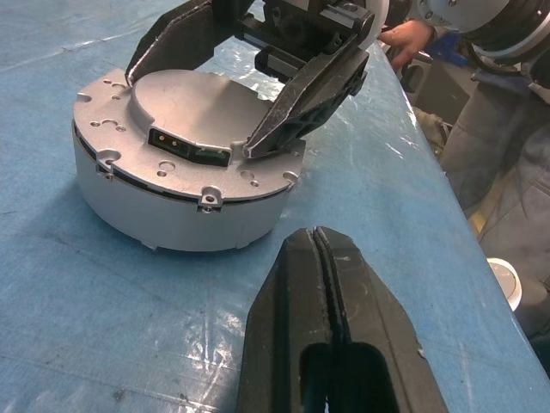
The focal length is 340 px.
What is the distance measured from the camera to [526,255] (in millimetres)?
602

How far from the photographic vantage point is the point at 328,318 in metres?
0.063

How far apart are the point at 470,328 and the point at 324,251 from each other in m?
0.110

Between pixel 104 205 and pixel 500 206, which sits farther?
pixel 500 206

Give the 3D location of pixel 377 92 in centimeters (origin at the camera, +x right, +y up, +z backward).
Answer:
(11.1, 13.1, -37.5)

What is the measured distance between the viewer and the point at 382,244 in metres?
0.175

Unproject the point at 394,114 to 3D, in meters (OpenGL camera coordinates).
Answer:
(0.116, 0.095, -0.336)

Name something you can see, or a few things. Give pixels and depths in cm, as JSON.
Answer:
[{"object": "motor housing", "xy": [186, 184], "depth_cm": 11.0}, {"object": "small connector notch", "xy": [191, 147], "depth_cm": 11.6}]

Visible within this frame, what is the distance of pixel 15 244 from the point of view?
115mm

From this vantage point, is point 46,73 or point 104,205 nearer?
point 104,205

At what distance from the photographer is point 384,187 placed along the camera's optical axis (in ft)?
0.725

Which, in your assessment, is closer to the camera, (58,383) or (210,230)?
(58,383)

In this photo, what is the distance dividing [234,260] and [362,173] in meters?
0.124

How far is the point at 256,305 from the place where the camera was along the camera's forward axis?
2.78 inches

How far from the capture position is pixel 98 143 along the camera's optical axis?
11.1cm

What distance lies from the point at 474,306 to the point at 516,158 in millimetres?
708

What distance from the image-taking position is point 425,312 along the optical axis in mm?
147

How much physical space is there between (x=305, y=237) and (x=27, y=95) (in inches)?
7.30
